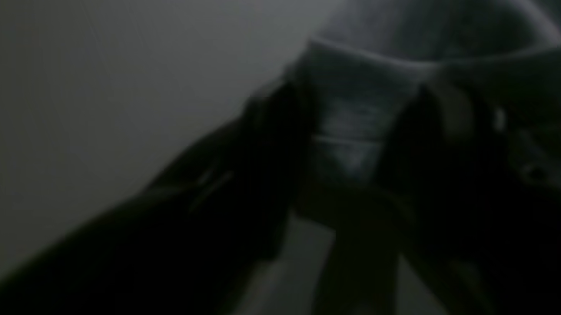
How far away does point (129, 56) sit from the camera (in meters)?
0.102

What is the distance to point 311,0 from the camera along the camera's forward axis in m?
0.114

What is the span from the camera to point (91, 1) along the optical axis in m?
0.100

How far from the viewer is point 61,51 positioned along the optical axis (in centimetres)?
9.8

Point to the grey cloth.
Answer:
(360, 119)

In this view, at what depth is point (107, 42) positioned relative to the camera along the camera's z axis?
0.101 metres

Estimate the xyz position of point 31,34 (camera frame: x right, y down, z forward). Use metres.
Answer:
(-0.050, -0.026, 0.097)

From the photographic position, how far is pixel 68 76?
99mm

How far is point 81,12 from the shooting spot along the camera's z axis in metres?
0.099

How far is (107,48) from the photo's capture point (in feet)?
0.330
